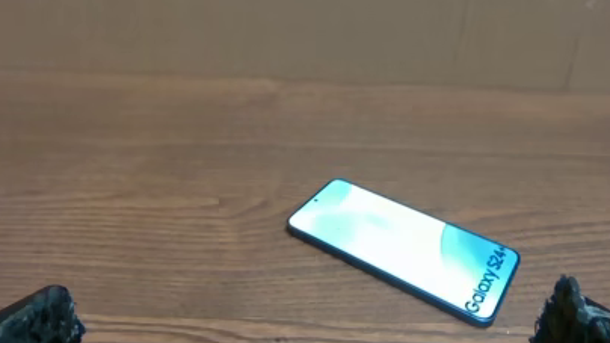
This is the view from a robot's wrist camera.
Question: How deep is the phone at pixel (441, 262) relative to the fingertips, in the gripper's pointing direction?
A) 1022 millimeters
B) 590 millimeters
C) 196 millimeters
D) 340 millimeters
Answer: C

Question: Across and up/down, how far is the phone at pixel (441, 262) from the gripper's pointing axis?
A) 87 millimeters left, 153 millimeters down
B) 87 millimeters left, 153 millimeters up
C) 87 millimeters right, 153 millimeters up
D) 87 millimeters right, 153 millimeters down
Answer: D

